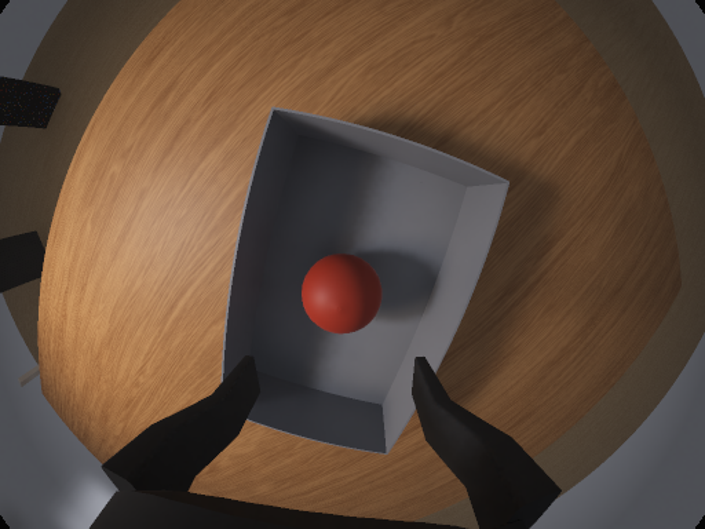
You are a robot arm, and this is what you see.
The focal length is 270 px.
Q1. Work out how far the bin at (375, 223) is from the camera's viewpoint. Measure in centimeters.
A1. 26.4 cm

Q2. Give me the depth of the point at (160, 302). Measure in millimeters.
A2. 298 mm

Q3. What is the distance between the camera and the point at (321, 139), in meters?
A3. 0.245 m

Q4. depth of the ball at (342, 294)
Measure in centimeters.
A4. 20.7 cm

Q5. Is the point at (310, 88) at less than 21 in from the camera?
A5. yep

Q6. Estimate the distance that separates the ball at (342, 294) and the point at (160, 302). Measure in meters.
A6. 0.269 m

